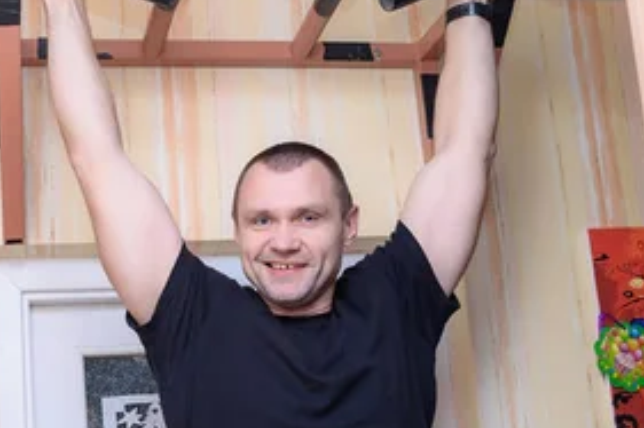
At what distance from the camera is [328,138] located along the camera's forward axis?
2.48 meters

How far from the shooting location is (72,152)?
1726 mm

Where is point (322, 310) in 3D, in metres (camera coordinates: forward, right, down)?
(1.75, 0.00, 0.15)

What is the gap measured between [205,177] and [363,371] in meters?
0.87

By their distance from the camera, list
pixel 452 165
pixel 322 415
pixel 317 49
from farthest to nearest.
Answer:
pixel 317 49 → pixel 452 165 → pixel 322 415

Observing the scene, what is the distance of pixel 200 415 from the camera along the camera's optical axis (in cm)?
158

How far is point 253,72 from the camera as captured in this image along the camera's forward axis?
248cm

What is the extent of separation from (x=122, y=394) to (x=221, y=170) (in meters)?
0.52

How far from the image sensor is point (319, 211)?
176 centimetres

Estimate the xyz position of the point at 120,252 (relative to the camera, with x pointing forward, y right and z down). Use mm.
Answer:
(1665, -303, 58)

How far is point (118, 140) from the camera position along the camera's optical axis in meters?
1.74

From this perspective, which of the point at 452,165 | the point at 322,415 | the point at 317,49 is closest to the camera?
the point at 322,415

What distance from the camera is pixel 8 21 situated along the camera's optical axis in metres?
1.84

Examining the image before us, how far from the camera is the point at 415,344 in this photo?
5.70ft

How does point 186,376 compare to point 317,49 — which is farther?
point 317,49

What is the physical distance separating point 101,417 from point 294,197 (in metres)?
0.83

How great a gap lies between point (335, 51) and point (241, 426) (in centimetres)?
98

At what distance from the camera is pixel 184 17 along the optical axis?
2.47 metres

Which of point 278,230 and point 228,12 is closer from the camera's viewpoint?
point 278,230

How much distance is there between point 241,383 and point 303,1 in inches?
47.6

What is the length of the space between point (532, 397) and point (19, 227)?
3.77 ft

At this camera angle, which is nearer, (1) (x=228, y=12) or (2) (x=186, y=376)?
(2) (x=186, y=376)

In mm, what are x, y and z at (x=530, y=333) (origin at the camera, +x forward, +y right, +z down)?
(2486, 456, 263)
